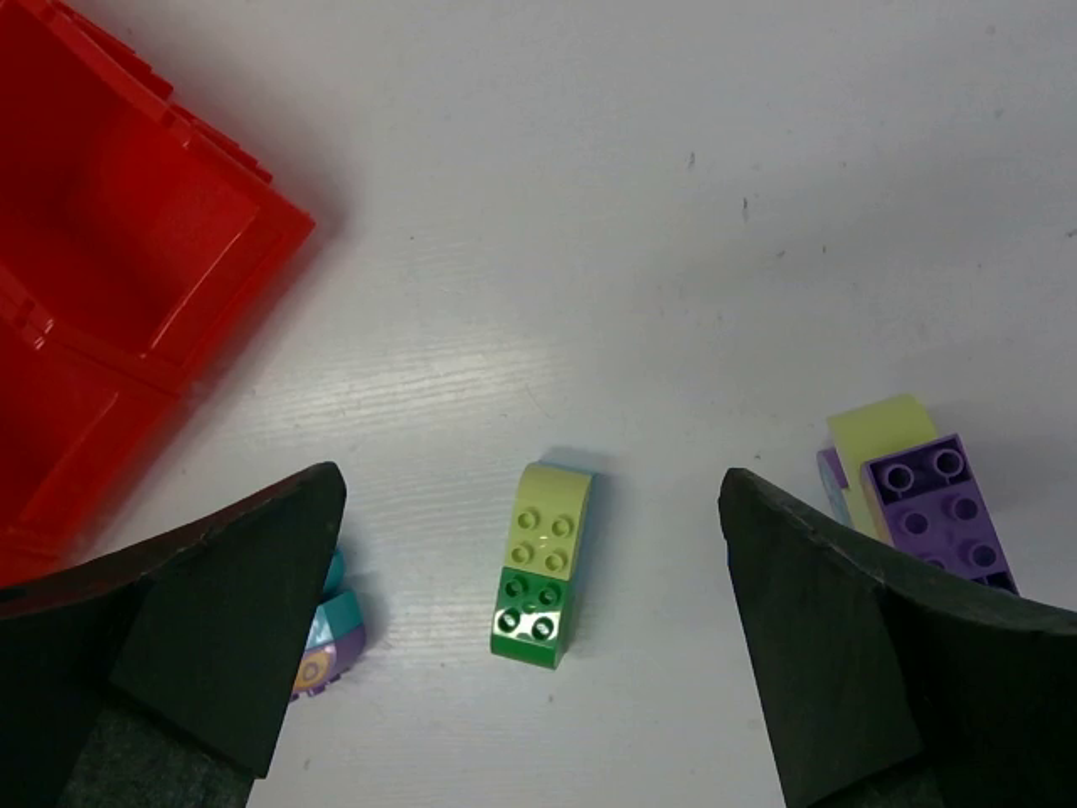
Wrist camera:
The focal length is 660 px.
Does the width of the yellow-green brick at pixel (x=551, y=495) fall short of 1.9 inches?
Answer: Yes.
left or right: which way does the yellow lego at pixel (x=896, y=425) go to reach the red tray at pixel (x=143, y=231)?
Answer: Left.
Does moving the red tray at pixel (x=143, y=231) to where the yellow lego at pixel (x=896, y=425) is mean moving it farther from the camera or closer to the camera?
Answer: Closer.
Does the green brick at pixel (x=529, y=632) have a width below 0.9 inches?
Answer: No.
